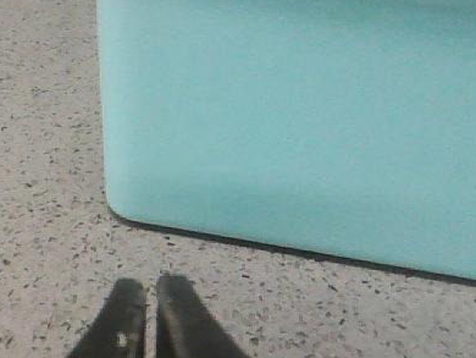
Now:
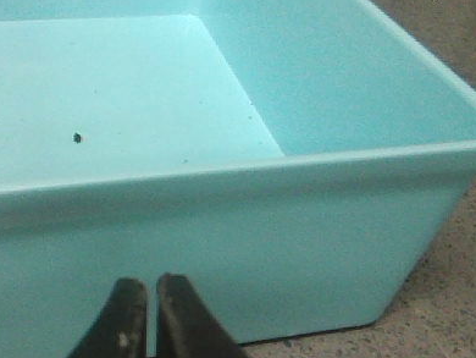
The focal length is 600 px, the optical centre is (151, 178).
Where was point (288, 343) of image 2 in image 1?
out of view
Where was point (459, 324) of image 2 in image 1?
out of view
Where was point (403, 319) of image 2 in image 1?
out of view
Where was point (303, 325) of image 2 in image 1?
out of view
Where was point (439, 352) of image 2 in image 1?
out of view
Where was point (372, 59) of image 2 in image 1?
out of view
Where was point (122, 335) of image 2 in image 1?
on the gripper
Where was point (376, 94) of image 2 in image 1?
out of view
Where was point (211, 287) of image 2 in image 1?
out of view
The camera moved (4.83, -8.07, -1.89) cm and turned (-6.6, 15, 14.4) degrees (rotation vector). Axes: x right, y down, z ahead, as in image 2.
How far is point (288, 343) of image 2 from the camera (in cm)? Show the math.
In image 1: out of view, so can't triangulate
Estimated depth ≈ 24.3 cm
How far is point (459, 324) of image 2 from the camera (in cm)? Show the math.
In image 1: out of view, so can't triangulate
Estimated depth ≈ 25.6 cm
